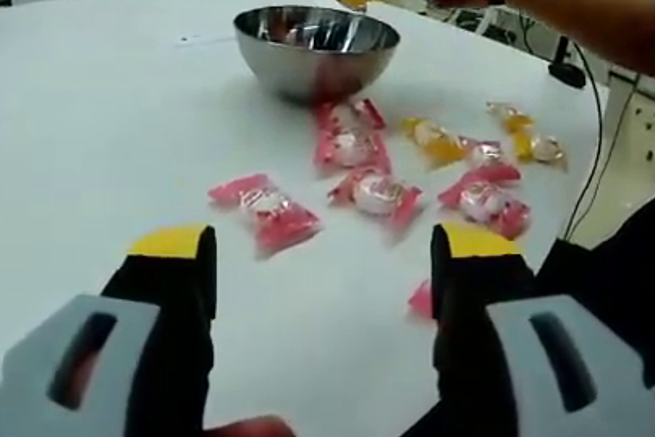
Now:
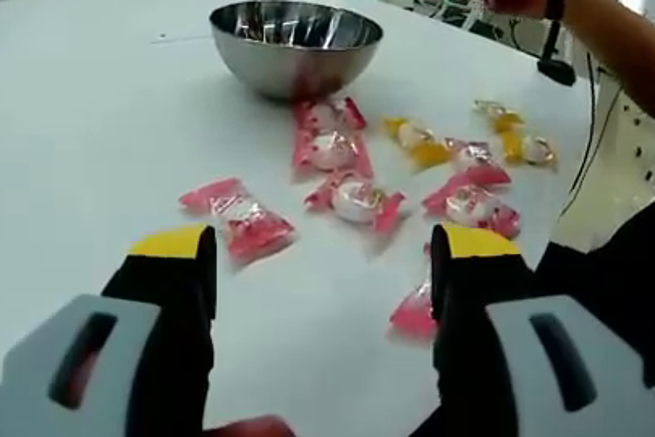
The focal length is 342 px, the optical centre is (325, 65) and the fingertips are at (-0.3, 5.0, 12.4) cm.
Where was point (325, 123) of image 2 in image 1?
[346, 123]
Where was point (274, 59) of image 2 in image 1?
[295, 61]
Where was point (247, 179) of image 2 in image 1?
[273, 174]
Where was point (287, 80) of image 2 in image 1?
[308, 81]
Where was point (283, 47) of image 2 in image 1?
[304, 51]
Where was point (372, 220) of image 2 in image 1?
[391, 213]
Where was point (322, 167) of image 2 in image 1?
[344, 164]
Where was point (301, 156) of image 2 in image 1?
[324, 153]
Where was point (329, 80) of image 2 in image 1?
[348, 82]
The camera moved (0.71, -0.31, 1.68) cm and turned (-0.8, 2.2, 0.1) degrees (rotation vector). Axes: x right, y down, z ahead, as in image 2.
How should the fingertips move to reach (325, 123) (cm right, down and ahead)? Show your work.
Match in image 1: (346, 123)
Lens distortion: small
Corrected for the turn = (346, 123) rotated by (0.8, -2.2, -0.1) degrees = (333, 118)
Parallax in x = 333 − 325 = 8 px, too small to triangulate
Estimated depth ≈ 33.3 cm
Right of the camera = (x − centre x) × depth ÷ focal length = (325 − 325) × 33.3 ÷ 342 = 0.0 cm
Down from the camera = (y − centre y) × depth ÷ focal length = (123 − 65) × 33.3 ÷ 342 = 5.6 cm
Offset = (right, down, depth) − fingertips = (0.0, 5.6, 33.3) − (-0.3, 5.0, 12.4) = (0.3, 0.6, 20.9) cm
Between the fingers? no
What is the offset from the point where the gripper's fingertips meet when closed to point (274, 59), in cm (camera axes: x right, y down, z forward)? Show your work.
Match in image 1: (295, 61)
Lens distortion: small
Corrected for the turn = (295, 61) rotated by (0.8, -2.2, -0.1) degrees = (282, 56)
Parallax in x = 282 − 274 = 8 px, too small to triangulate
Estimated depth ≈ 30.9 cm
Right of the camera = (x − centre x) × depth ÷ focal length = (274 − 325) × 30.9 ÷ 342 = -4.6 cm
Down from the camera = (y − centre y) × depth ÷ focal length = (59 − 65) × 30.9 ÷ 342 = -0.5 cm
Offset = (right, down, depth) − fingertips = (-4.6, -0.5, 30.9) − (-0.3, 5.0, 12.4) = (-4.3, -5.5, 18.5) cm
Between the fingers? no
